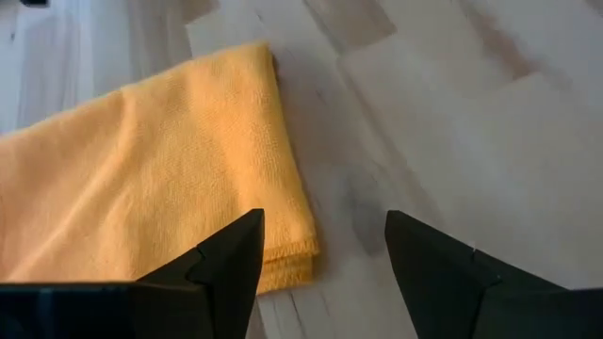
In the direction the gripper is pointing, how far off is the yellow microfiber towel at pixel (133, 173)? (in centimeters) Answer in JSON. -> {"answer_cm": 8.0}
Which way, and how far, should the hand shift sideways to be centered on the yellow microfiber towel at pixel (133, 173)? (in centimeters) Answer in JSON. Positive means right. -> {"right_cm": -11.6}
